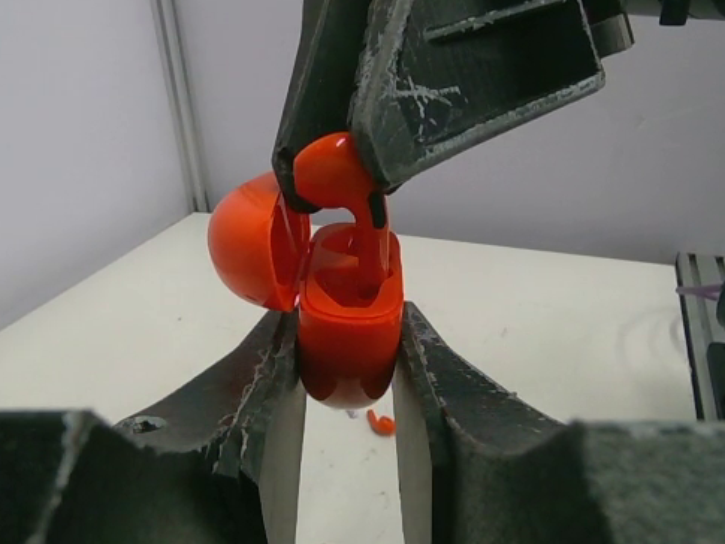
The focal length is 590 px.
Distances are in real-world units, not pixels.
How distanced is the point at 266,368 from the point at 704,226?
763 mm

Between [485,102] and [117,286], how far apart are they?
703 mm

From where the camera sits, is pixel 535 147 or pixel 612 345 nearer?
pixel 612 345

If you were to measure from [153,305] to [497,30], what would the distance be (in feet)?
2.06

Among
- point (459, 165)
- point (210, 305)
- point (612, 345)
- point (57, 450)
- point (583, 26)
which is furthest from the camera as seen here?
point (459, 165)

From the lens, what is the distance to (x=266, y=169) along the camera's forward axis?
35.98 inches

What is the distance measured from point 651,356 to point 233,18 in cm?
68.7

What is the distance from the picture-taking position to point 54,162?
0.71 m

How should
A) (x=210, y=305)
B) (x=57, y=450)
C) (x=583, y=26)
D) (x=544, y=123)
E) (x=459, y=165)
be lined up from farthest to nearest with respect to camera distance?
(x=459, y=165) → (x=544, y=123) → (x=210, y=305) → (x=583, y=26) → (x=57, y=450)

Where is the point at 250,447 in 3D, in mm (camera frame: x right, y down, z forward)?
(-13, 21, 70)

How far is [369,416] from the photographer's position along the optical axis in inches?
19.55

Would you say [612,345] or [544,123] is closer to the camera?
[612,345]

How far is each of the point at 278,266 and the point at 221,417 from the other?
39 mm

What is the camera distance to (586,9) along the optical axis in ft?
0.51

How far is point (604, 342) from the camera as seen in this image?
0.58 meters

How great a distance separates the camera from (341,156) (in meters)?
0.10

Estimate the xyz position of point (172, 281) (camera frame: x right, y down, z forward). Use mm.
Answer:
(-241, 12, 739)

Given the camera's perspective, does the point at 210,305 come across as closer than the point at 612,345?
No

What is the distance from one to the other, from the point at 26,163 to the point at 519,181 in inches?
24.26

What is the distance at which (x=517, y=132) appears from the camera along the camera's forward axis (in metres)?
0.75

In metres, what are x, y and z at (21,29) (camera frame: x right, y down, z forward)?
(-0.392, -0.279, 0.645)

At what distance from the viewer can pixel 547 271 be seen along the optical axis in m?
0.71

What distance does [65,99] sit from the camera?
2.346 ft
